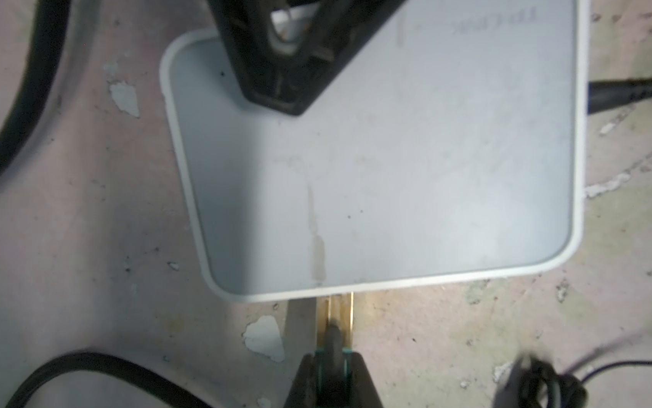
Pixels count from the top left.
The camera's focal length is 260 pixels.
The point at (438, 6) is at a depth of 2.9 inches.
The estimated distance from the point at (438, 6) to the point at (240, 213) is 3.2 inches.
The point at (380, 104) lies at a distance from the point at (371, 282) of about 2.2 inches.
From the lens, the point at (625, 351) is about 3.8 inches away.
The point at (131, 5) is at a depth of 3.5 inches.
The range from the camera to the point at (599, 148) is 3.4 inches.
